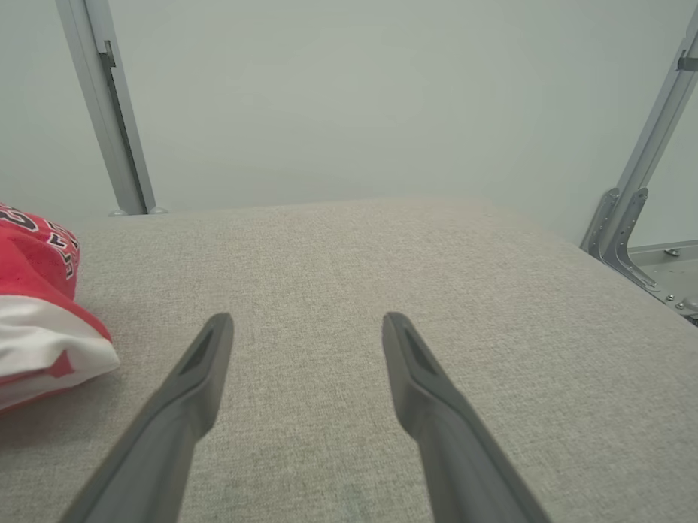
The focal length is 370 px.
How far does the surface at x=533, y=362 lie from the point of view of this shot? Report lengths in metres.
approx. 0.208 m
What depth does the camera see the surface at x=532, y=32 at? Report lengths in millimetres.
approx. 680 mm
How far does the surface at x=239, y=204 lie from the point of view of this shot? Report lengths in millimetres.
approx. 699 mm
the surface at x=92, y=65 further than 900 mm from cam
no
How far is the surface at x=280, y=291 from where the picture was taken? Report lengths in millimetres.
approx. 241 mm
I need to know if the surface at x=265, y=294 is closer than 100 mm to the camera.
no
